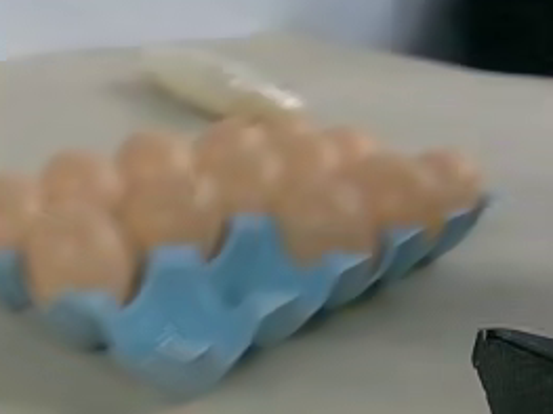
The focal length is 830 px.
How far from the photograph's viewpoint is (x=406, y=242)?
0.35 metres

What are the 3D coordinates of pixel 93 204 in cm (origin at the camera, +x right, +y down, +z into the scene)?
(-7.2, -0.1, 31.9)

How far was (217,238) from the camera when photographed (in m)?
0.32

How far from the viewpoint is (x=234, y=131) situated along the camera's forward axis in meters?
0.41

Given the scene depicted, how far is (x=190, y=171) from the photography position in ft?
1.16

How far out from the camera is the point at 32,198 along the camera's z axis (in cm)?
31.5

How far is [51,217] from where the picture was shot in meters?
0.30

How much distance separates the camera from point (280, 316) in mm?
288

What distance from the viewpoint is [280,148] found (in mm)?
405

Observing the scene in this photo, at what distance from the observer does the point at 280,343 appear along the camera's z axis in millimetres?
308

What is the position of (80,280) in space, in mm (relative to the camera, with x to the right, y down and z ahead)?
(-69, 26, 282)
